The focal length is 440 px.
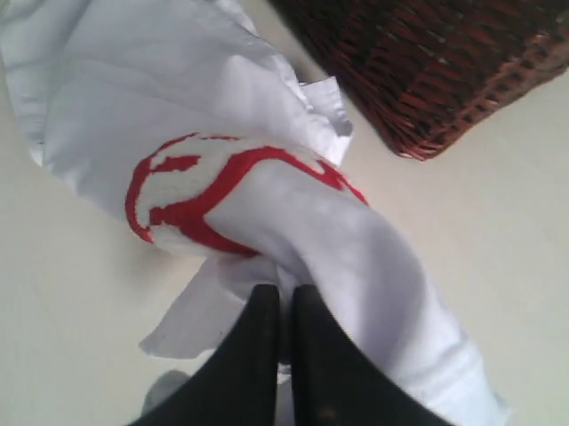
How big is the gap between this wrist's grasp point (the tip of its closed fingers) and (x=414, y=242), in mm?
283

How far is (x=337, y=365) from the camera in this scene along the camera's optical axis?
3.09 inches

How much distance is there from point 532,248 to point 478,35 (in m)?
0.217

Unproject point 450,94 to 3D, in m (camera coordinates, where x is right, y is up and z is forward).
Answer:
(0.120, 0.074, 0.317)

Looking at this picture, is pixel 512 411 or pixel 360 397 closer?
pixel 360 397

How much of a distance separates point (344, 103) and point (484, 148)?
14.4 centimetres

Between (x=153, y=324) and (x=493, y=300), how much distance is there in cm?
27.6

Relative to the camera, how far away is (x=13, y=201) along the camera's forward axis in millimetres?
350

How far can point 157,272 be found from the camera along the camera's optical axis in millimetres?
343

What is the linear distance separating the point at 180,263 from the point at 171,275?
0.040 feet

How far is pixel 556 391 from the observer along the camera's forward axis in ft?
1.142

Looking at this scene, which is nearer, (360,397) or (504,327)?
(360,397)

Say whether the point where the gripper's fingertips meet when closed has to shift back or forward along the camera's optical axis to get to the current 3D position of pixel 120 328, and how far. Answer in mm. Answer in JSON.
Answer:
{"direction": "forward", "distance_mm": 203}

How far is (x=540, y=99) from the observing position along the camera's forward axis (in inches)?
18.23

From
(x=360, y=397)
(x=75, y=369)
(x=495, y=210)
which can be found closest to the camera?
(x=360, y=397)

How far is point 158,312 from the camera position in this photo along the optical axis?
0.332 m

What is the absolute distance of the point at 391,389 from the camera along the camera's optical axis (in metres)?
0.071

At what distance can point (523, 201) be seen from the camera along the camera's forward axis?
0.412 m

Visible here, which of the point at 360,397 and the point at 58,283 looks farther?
the point at 58,283

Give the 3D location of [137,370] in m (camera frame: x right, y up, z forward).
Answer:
(-0.103, -0.123, 0.314)

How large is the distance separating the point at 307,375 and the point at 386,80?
31.9 centimetres

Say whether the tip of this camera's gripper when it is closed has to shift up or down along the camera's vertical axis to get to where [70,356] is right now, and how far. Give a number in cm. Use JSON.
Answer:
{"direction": "down", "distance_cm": 7.9}

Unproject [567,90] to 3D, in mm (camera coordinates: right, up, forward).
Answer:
(304, 114, 473)

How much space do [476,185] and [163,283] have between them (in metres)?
0.294

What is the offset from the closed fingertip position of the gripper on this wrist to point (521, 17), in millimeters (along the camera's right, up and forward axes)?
(130, 133, 123)

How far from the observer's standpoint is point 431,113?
1.121ft

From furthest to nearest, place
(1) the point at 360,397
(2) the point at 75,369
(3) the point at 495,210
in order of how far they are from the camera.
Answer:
1. (3) the point at 495,210
2. (2) the point at 75,369
3. (1) the point at 360,397
